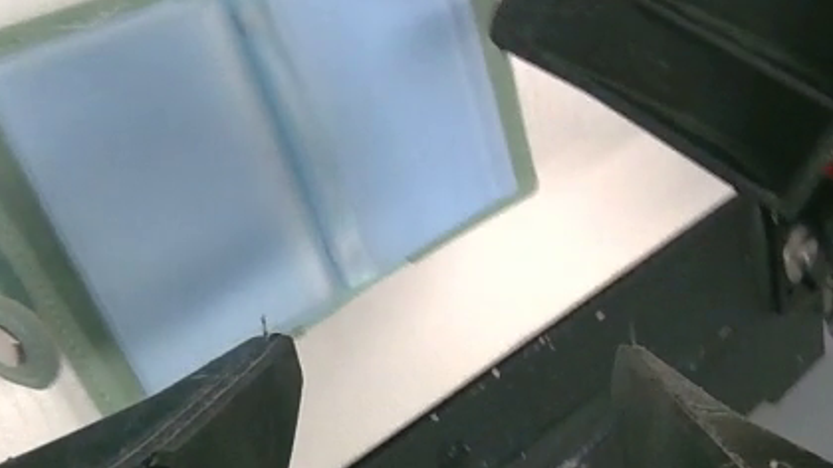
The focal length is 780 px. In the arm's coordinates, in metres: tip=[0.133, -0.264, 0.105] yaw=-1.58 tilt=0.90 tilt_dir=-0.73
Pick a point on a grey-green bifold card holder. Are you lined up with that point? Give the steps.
Grey-green bifold card holder: at (201, 151)
Where the gripper would land if it went straight down: (259, 256)
Gap right in the picture ≈ -0.013 m
Gap up in the picture ≈ 0.030 m
Picture right, in the arm's axes = (cos(yaw), sin(yaw)) = (cos(-1.58), sin(-1.58)) = (-0.009, -1.000)
Picture up, in the arm's axes = (-sin(yaw), cos(yaw)) = (1.000, -0.009)
Move = gap right · picture right + gap up · picture up = -0.013 · (-0.009, -1.000) + 0.030 · (1.000, -0.009) = (0.030, 0.013) m
Target = tip + move = (0.133, -0.264) + (0.030, 0.013) = (0.163, -0.251) m
Distance to move = √(0.030² + 0.013²) = 0.033 m
Lined up (within 0.02 m)? 0.033 ≥ 0.02, so no
